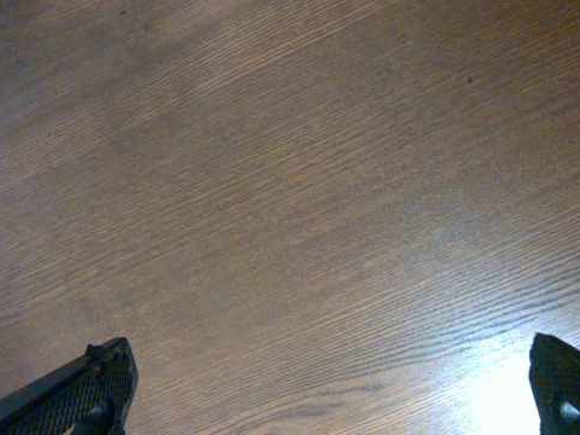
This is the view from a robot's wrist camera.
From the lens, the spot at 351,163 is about 30.8 cm away.
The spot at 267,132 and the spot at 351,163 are 7.1 cm apart.
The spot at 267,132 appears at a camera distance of 31.6 cm.
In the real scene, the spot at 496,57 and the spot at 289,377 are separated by 30.3 cm, point to point.
